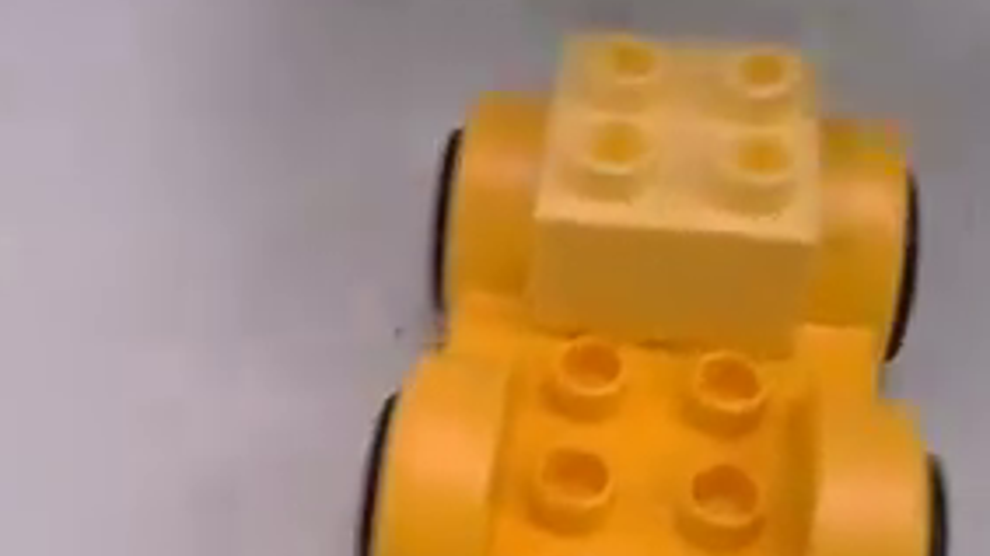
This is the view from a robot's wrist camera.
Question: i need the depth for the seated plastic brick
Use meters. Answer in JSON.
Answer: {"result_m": 0.152}

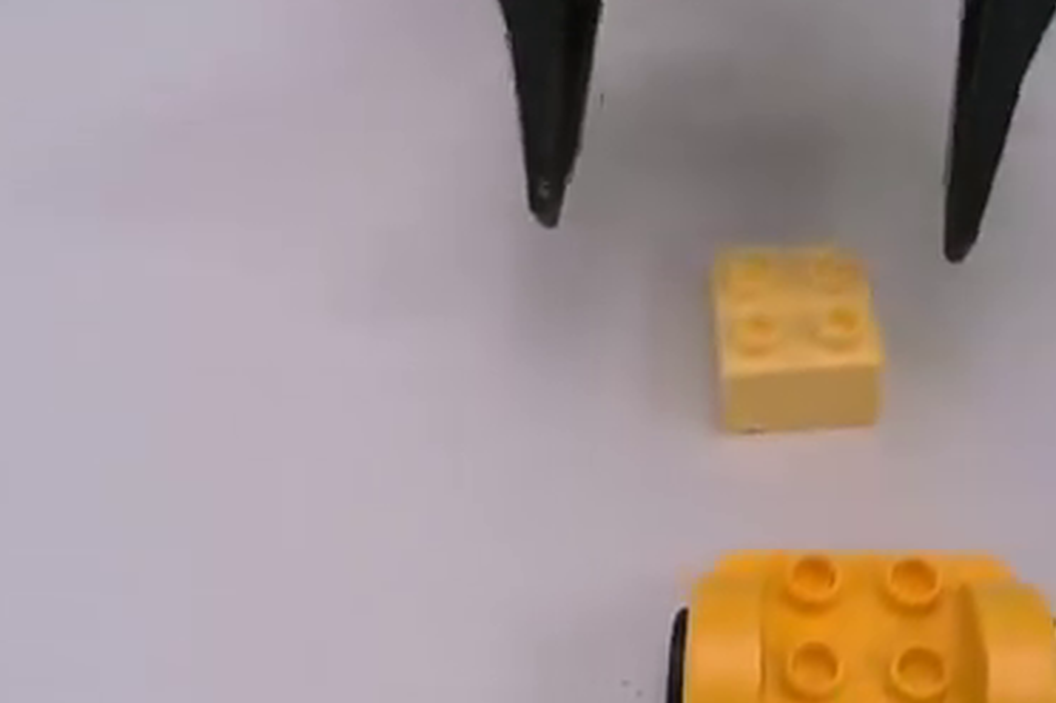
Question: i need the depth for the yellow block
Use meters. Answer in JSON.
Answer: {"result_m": 0.227}

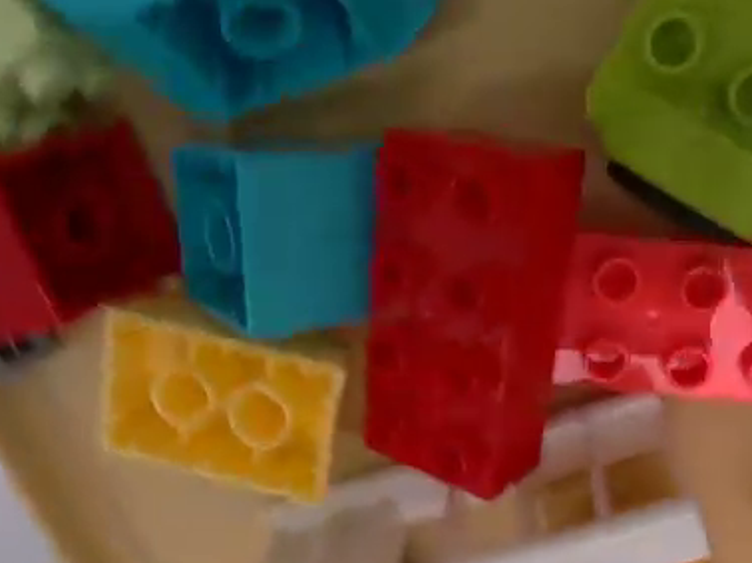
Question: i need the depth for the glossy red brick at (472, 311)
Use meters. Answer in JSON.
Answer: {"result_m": 0.135}

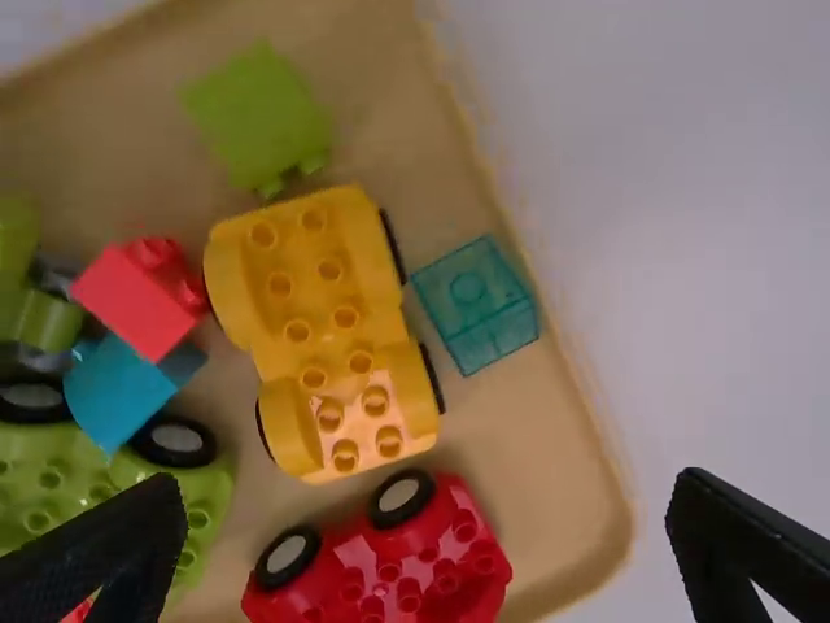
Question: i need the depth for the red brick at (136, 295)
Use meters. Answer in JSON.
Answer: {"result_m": 0.147}

